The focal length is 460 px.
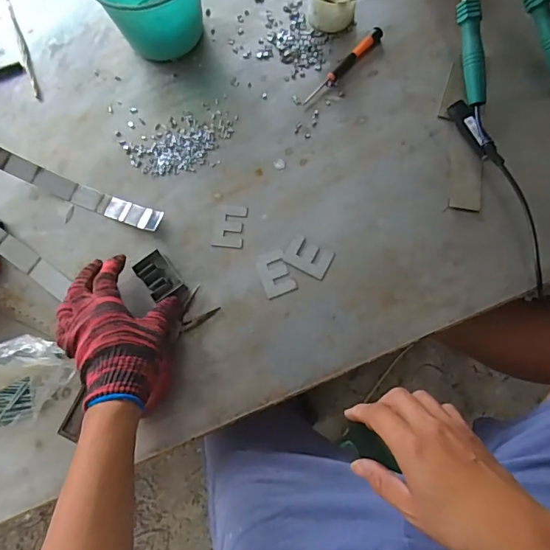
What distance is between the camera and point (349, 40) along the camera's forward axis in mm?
618

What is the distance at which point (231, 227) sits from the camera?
56.5 centimetres

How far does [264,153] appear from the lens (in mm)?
586

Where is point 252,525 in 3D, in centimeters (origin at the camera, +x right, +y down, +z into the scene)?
(-2.3, 25.5, 47.1)

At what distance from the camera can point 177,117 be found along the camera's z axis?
1.978 ft

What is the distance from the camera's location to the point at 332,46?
617 mm

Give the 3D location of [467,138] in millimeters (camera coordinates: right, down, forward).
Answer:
(240, -169, 569)

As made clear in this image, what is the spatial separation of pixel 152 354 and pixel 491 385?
105.2cm

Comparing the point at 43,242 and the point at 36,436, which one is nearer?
the point at 36,436

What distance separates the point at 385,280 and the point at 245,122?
0.896ft

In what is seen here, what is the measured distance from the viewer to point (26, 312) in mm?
548

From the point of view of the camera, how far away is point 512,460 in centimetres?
49.9

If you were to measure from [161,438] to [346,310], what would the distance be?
0.256m

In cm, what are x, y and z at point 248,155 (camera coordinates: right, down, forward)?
(-3.3, -15.3, 58.6)

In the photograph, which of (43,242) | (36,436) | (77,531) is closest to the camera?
(77,531)

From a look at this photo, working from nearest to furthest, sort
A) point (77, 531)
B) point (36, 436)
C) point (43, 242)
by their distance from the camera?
point (77, 531), point (36, 436), point (43, 242)

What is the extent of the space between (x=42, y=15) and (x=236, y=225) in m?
0.426

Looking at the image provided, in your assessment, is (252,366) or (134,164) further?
(134,164)

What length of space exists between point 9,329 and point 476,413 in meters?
1.126

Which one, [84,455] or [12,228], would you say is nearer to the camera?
[84,455]

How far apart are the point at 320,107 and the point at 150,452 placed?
18.40 inches

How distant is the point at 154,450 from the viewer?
1.690 feet

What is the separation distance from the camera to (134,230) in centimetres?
56.8
